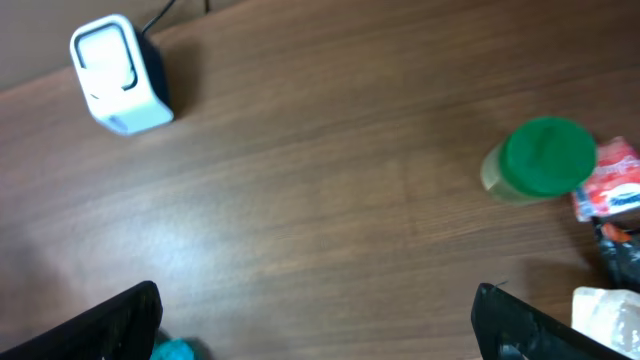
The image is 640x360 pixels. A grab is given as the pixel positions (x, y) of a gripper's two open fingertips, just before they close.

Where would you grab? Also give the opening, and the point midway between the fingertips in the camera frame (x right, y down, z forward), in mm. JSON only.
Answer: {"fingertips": [[505, 126], [567, 204]], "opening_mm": 87, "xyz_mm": [200, -14, 294]}

